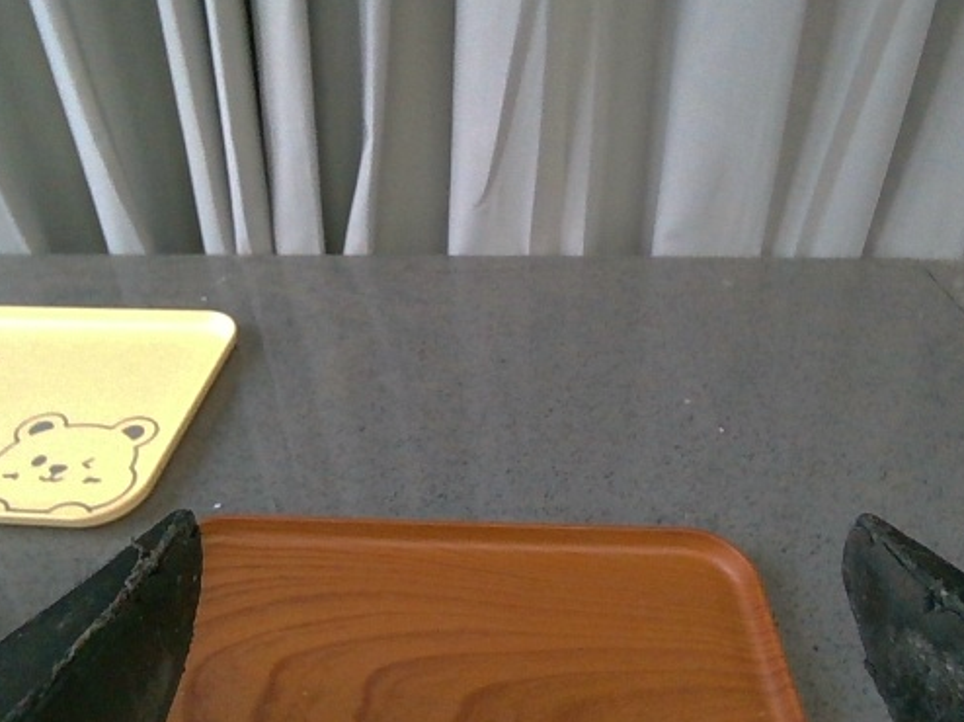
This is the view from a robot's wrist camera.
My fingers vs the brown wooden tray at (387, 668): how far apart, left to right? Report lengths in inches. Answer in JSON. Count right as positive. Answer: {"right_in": -1.6}
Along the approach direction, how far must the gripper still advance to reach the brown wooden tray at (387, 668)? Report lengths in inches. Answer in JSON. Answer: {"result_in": 6.2}
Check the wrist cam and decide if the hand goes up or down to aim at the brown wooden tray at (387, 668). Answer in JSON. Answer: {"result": "down"}
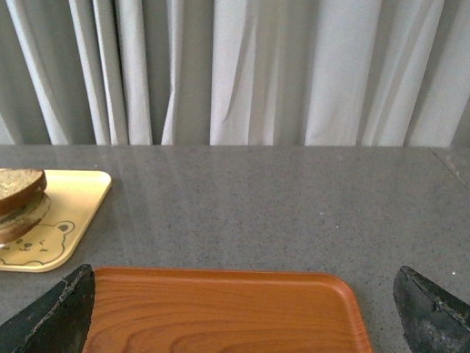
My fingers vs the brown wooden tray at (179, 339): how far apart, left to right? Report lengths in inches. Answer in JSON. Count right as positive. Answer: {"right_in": -1.7}
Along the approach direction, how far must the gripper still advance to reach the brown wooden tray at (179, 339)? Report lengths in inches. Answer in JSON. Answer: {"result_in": 6.1}
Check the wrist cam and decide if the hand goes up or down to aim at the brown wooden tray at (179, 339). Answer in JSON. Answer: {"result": "down"}
